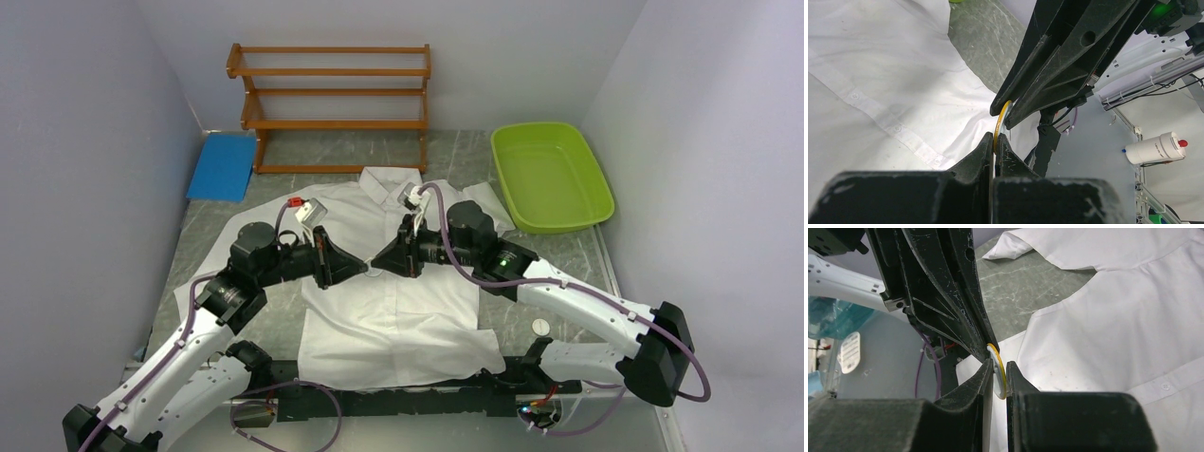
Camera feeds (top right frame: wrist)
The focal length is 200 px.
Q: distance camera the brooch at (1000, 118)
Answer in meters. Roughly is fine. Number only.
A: 0.14
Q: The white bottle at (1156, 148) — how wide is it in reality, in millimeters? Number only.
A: 87
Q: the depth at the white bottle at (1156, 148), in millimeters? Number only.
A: 681
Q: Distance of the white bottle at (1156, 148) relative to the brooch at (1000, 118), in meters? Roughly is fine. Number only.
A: 0.76
